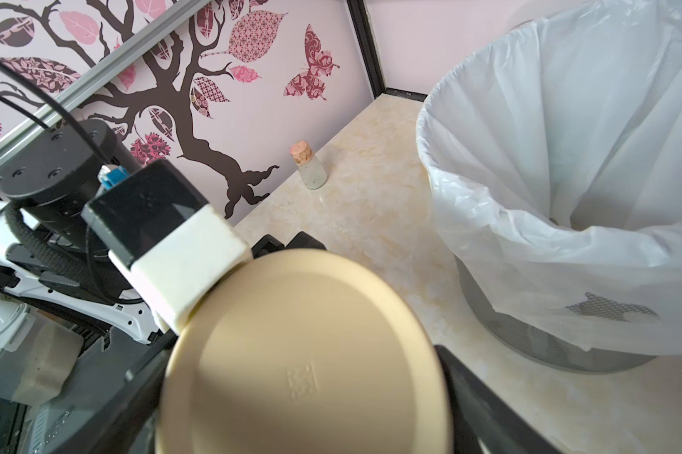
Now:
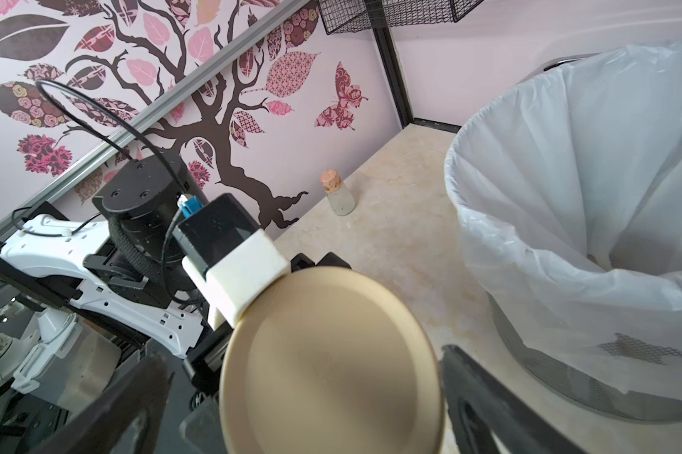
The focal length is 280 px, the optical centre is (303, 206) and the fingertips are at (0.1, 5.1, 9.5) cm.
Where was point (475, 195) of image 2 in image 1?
[447, 158]
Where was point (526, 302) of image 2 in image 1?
[497, 266]
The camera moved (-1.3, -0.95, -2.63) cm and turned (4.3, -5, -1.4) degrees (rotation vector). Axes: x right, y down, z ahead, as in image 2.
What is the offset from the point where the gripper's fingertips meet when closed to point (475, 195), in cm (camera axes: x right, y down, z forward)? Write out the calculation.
In image 1: (447, 158)
Lens distortion: small, but non-square pixels can throw off triangulation
Depth: about 28.2 cm
Right of the camera = (x - centre x) * depth / focal length = (475 - 303) * 28.2 / 280 = 17.3 cm
Down from the camera = (y - centre y) * depth / focal length = (195 - 206) * 28.2 / 280 = -1.1 cm
From the fingertips = (right, down, depth) - fingertips = (17.3, -1.1, 28.2) - (0.1, 5.1, 9.5) = (17.2, -6.2, 18.7) cm
Between the fingers? no
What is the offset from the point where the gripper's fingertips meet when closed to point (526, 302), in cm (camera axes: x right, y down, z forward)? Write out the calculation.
In image 1: (497, 266)
Lens distortion: small
With the camera's turn undone = (497, 266) rotated by (-4.3, 5, 1.4) degrees = (538, 299)
Shift in x = 538 - 526 = 12 px
Pixels from centre = 538 - 303 = 235 px
Depth = (focal length * move right - pixels from centre * move ahead) / shift = (280 * (-1.3) - 235 * (-2.63)) / 12 = (-364 - (-618.05)) / 12 = 254.05 / 12 = 21.2 cm
Right of the camera: about 17.0 cm
Down from the camera: about 6.8 cm
From the fingertips = (right, down, depth) - fingertips = (17.0, 6.8, 21.2) - (0.1, 5.1, 9.5) = (16.9, 1.7, 11.7) cm
Between the fingers? no
